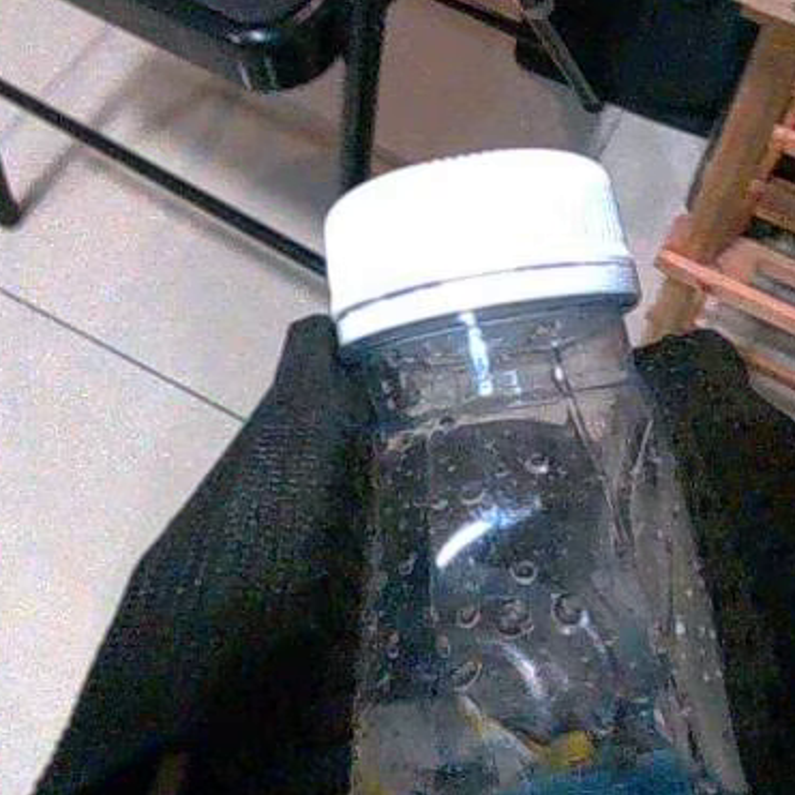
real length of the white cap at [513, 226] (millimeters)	29
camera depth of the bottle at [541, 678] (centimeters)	8
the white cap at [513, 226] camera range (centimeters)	8
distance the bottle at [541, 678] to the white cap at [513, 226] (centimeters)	4
